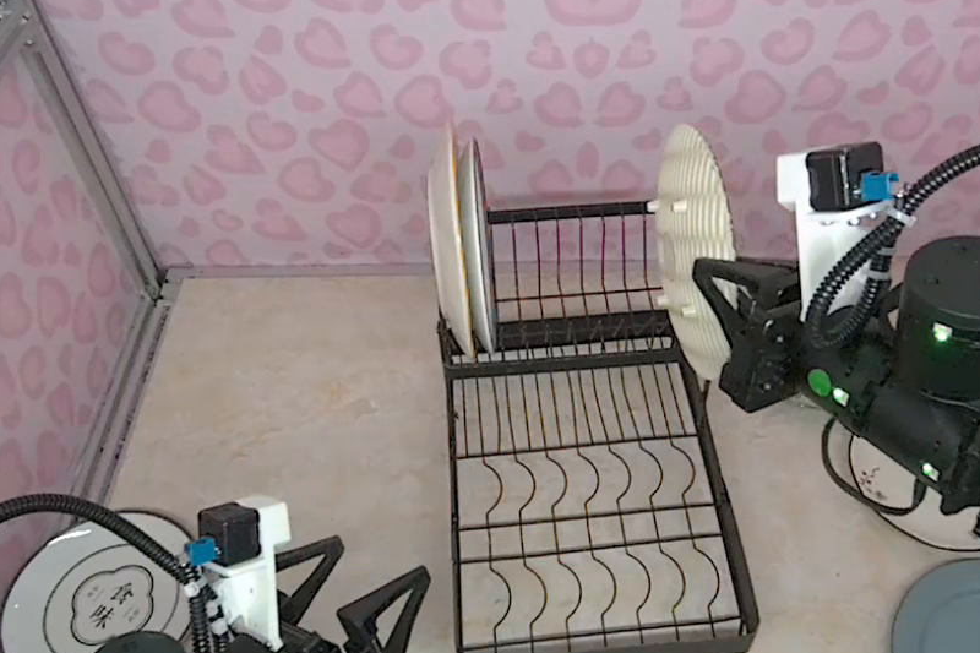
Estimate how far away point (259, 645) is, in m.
0.577
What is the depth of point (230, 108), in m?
1.076
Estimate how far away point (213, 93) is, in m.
1.058
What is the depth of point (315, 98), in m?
1.068
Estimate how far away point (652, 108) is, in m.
1.084
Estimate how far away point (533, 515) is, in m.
0.972
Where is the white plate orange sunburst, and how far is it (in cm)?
(484, 293), 92.4 cm
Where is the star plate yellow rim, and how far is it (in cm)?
(445, 195), 72.5 cm
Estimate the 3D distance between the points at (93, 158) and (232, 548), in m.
0.731
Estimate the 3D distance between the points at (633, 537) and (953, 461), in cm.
54.9
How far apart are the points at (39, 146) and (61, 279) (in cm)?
15.5
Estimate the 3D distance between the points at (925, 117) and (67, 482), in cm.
110.4
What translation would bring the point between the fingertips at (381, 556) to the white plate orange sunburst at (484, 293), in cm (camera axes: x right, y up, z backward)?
5.9, 20.6, -26.0
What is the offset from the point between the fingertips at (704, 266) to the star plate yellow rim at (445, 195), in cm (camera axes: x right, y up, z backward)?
-18.0, 6.9, -14.2
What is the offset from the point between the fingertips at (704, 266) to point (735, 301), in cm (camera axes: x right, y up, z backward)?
1.7, -2.3, 1.3
